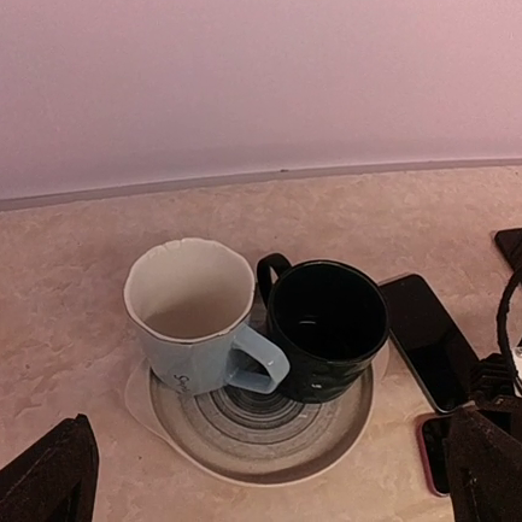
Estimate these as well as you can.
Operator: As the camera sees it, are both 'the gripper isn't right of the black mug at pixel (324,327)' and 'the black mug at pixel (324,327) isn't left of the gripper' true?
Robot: yes
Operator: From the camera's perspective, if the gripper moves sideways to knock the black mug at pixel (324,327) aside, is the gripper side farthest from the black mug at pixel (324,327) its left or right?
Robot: left
